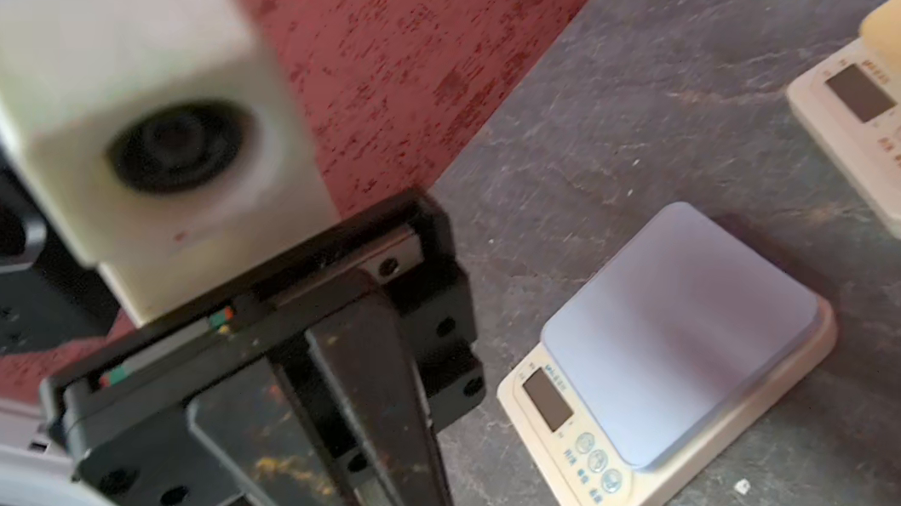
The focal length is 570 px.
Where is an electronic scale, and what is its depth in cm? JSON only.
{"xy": [691, 332], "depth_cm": 31.7}
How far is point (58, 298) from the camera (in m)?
0.186
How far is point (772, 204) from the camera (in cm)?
36.6
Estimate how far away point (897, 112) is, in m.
0.320
